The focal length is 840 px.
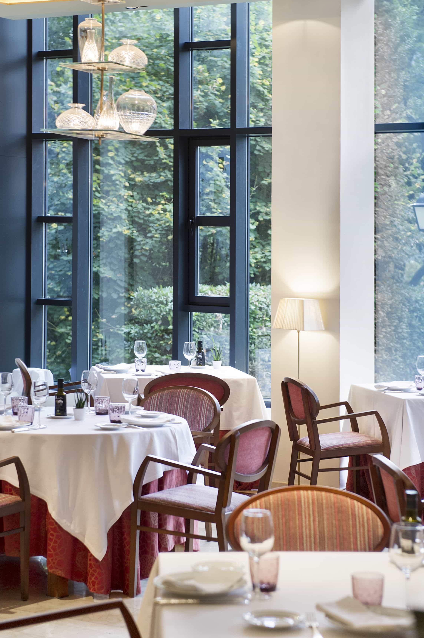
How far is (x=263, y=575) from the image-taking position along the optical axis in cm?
206

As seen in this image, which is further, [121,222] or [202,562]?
[121,222]

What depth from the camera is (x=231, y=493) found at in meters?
4.11

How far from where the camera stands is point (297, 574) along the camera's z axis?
2246 millimetres

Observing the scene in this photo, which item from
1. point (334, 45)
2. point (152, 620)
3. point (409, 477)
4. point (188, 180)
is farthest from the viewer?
point (188, 180)

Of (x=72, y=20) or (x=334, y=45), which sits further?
(x=72, y=20)

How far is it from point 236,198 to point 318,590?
556 cm

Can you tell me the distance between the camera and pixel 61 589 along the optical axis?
432cm

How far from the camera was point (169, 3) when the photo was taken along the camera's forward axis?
650cm

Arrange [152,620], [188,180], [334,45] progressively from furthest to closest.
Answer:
[188,180]
[334,45]
[152,620]

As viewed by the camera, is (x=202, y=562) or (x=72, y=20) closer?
(x=202, y=562)

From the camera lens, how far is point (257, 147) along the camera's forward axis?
24.3 feet

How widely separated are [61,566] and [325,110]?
393 cm

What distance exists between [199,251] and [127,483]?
3792 mm

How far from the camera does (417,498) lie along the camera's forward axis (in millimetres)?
2195

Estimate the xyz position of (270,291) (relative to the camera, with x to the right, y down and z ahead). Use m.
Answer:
(0.51, -0.24, 7.28)

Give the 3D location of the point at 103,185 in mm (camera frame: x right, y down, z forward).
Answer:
(-1053, -1294, 8179)

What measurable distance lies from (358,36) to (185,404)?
325cm

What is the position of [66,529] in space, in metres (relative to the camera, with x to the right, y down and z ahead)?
(-0.73, 1.05, 4.25)

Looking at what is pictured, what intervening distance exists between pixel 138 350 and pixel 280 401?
122 cm

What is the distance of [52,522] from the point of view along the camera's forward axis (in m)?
4.32

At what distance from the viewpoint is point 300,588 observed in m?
2.14

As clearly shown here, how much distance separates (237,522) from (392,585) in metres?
0.69
